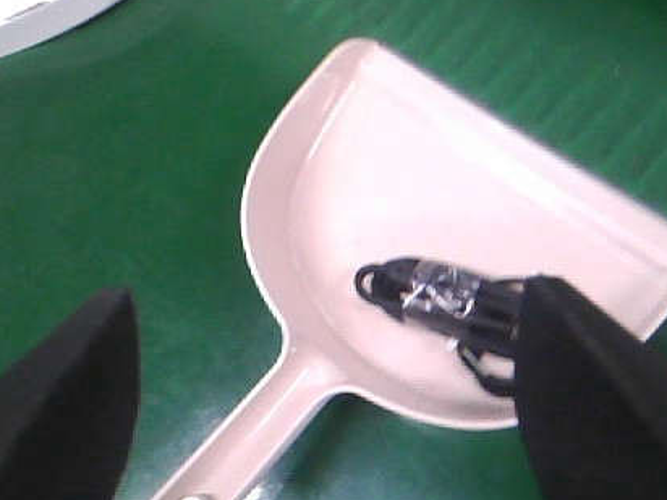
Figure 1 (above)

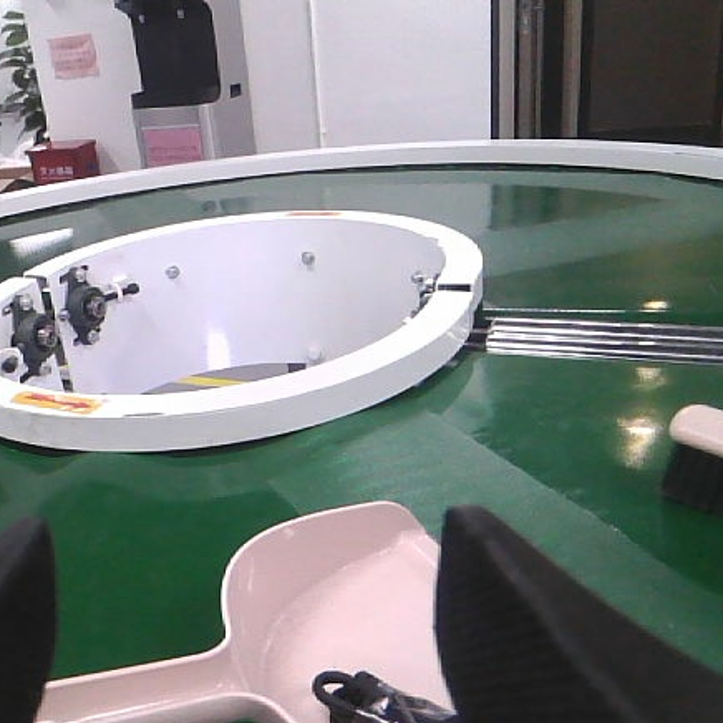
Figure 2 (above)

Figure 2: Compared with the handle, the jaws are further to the right in the image.
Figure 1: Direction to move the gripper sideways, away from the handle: right.
